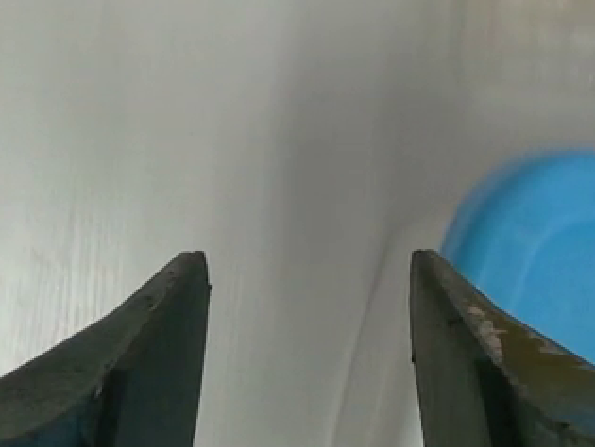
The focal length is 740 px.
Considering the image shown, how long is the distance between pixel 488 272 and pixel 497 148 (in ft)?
0.666

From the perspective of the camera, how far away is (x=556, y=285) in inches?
9.37

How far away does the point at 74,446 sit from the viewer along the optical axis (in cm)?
7.2

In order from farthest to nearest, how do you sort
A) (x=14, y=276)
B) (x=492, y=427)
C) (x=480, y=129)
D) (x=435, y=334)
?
(x=480, y=129) > (x=14, y=276) > (x=435, y=334) > (x=492, y=427)

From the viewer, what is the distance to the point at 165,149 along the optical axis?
1.313 ft

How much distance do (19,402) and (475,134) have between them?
0.372 meters

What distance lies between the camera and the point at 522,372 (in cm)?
8.7

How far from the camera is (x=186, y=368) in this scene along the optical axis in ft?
0.402

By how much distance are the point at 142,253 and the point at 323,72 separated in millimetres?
141

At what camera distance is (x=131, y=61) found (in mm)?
396

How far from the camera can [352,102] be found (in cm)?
41.1

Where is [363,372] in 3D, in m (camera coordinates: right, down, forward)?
(0.037, 0.082, 0.415)

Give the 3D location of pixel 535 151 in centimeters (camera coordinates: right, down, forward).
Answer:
(13.9, -4.2, 42.5)

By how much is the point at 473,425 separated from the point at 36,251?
13.50 inches

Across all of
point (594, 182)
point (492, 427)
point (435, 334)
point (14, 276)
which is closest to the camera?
point (492, 427)

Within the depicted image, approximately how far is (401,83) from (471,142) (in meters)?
0.053

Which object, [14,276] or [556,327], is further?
[14,276]

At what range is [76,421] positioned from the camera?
2.95 inches

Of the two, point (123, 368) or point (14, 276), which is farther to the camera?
point (14, 276)

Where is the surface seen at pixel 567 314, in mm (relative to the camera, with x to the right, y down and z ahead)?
(88, 29, 239)

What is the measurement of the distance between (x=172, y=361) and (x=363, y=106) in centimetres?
31.8

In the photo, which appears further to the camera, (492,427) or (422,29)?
(422,29)

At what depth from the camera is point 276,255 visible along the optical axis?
410 mm
